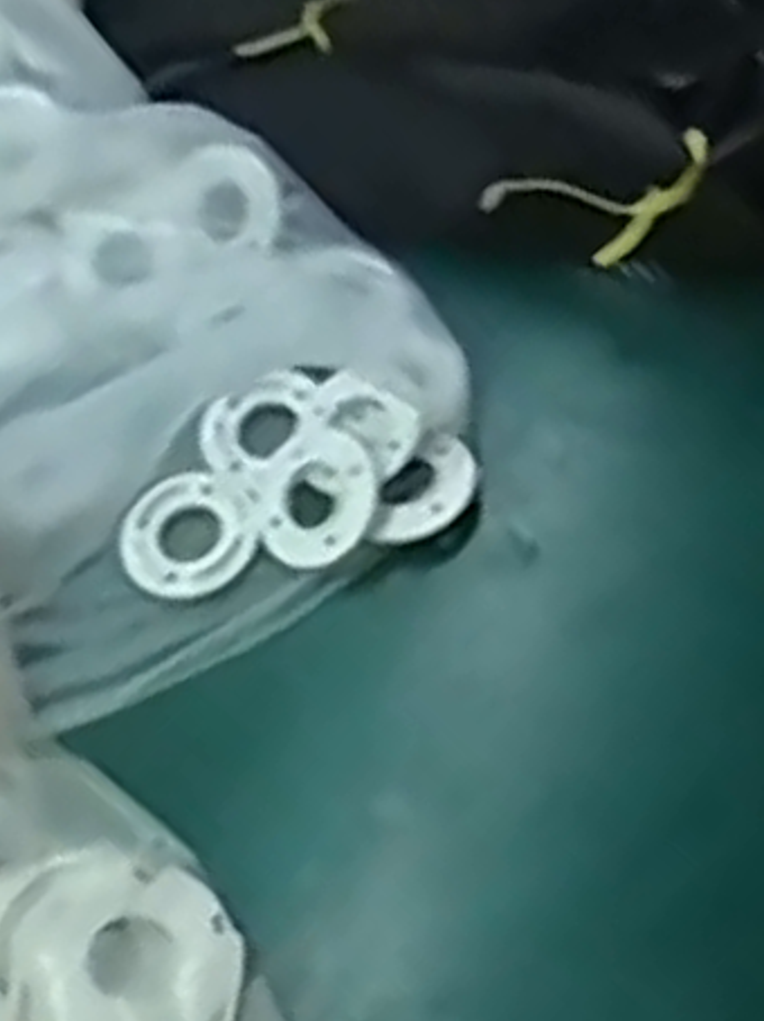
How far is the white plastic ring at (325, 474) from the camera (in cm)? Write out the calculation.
Endpoints: (319, 427), (319, 569)
Real size ≈ 4.5 cm
Size in the image = 569 − 427 = 142 px
Focal length ≈ 1560 px
Depth = focal length × real size ÷ size in the image = 1560 × 4.5 ÷ 142 = 49.4 cm
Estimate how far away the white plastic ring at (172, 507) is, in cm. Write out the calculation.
Endpoints: (117, 535), (257, 535)
Real size ≈ 4.5 cm
Size in the image = 257 − 117 = 140 px
Depth = focal length × real size ÷ size in the image = 1560 × 4.5 ÷ 140 = 50.1 cm
